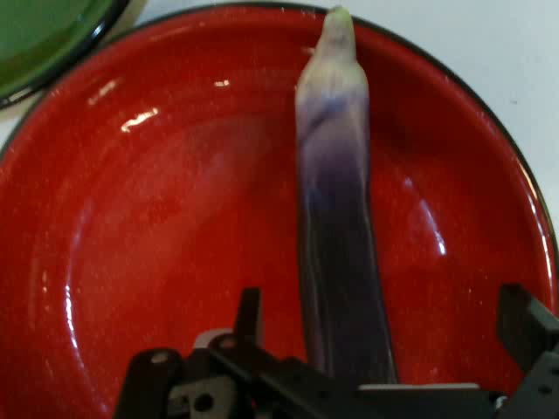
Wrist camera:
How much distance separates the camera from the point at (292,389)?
106mm
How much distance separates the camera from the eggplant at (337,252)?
208mm
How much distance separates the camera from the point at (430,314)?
244mm
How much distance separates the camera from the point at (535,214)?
224mm
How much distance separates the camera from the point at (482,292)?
241mm
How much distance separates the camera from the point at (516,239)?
230mm
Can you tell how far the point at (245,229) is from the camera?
247mm
